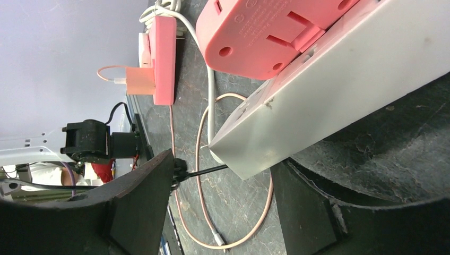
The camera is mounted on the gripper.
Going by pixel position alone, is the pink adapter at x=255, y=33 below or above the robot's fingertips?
above

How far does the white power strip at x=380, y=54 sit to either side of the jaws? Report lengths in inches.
right 2 inches

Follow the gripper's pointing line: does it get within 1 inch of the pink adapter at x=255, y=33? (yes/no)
no

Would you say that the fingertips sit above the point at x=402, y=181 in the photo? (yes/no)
yes

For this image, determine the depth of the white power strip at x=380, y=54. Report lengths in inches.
3 inches

